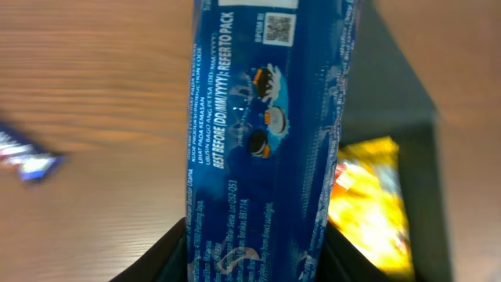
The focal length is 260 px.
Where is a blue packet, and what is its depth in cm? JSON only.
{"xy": [25, 156], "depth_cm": 27.5}
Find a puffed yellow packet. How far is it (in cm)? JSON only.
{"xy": [368, 216], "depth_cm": 25.3}
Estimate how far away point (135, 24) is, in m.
0.303
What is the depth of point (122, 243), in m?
0.274
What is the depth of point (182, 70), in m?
0.302
